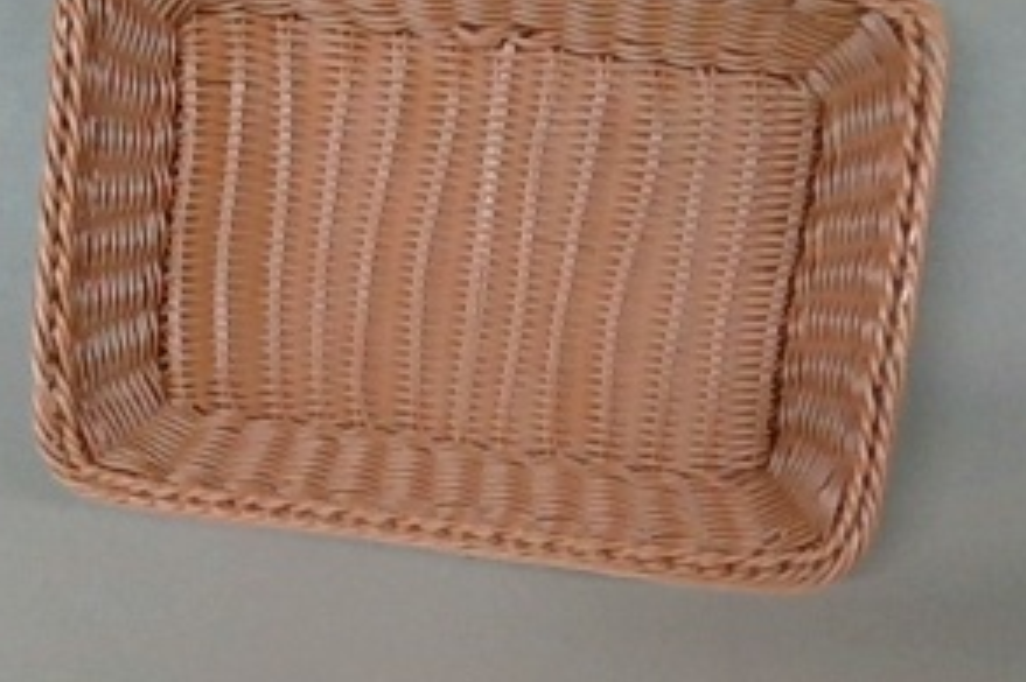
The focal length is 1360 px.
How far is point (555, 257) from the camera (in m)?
0.587
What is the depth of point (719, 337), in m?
0.591
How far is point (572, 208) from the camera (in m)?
0.583
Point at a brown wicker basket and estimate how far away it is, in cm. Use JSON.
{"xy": [481, 236], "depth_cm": 58.6}
